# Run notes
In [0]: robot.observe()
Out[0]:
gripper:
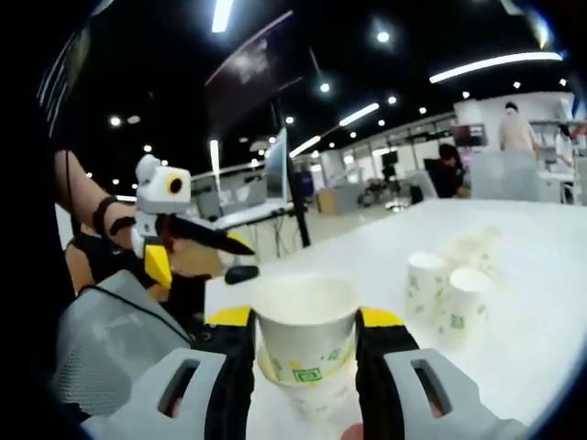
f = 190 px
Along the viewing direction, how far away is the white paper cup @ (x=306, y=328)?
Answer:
0.3 feet
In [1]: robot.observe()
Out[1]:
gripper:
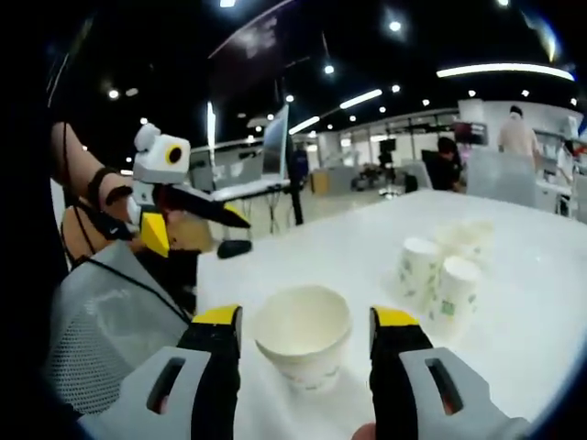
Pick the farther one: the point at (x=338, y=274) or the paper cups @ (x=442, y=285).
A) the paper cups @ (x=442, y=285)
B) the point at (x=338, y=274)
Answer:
B
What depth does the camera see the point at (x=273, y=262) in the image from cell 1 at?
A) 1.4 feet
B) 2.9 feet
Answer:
A
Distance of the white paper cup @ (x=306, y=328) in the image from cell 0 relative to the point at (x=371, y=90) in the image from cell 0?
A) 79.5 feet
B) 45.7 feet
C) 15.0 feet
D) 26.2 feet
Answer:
C
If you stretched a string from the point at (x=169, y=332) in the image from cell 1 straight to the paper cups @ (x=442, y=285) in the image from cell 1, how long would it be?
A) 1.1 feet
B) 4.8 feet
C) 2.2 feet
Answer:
A
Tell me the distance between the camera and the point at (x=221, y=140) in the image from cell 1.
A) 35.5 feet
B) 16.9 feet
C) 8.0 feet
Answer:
B
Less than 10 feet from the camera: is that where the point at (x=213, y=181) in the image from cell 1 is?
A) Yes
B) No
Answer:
B
